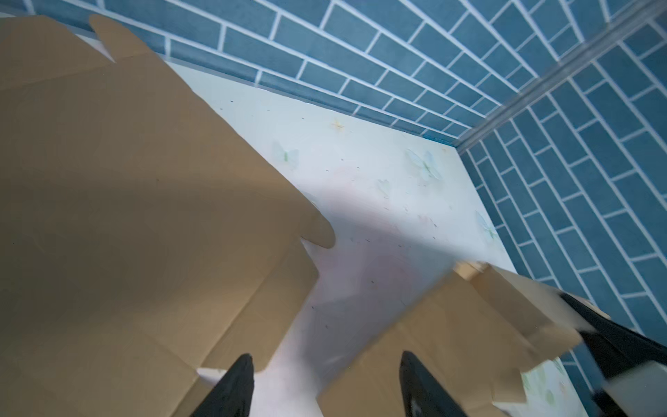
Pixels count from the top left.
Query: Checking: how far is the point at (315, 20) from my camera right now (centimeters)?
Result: ~33.4 cm
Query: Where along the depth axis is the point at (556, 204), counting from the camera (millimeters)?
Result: ~579 mm
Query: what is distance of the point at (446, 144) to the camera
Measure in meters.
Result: ~0.677 m
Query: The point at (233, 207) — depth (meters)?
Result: ~0.265 m
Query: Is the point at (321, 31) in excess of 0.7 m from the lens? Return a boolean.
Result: false
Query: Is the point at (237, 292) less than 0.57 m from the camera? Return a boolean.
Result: true
